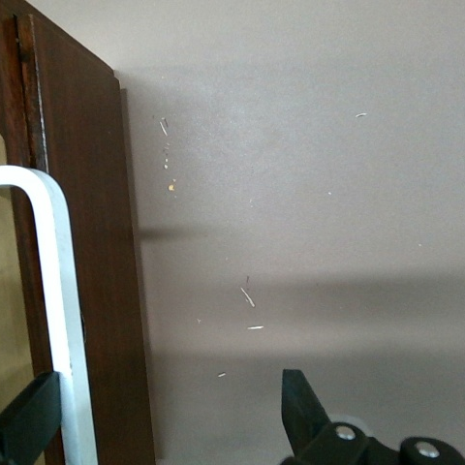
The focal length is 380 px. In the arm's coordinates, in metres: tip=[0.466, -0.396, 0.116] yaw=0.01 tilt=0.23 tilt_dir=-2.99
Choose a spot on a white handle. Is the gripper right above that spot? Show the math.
White handle: at (49, 205)
Where the gripper would land: (219, 298)
Gap right in the picture ≈ -0.036 m
Gap up in the picture ≈ 0.077 m
Picture right, in the arm's axes = (cos(yaw), sin(yaw)) = (cos(0.01), sin(0.01)) = (1.000, 0.010)
Picture up, in the arm's axes = (-sin(yaw), cos(yaw)) = (-0.010, 1.000)
Move = gap right · picture right + gap up · picture up = -0.036 · (1.000, 0.010) + 0.077 · (-0.010, 1.000) = (-0.037, 0.077) m
Goal = tip + move = (0.466, -0.396) + (-0.037, 0.077) = (0.429, -0.319) m
Length of the move = √((-0.037)² + 0.077²) = 0.085 m
Lined up (within 0.02 m)? 0.085 ≥ 0.02, so no
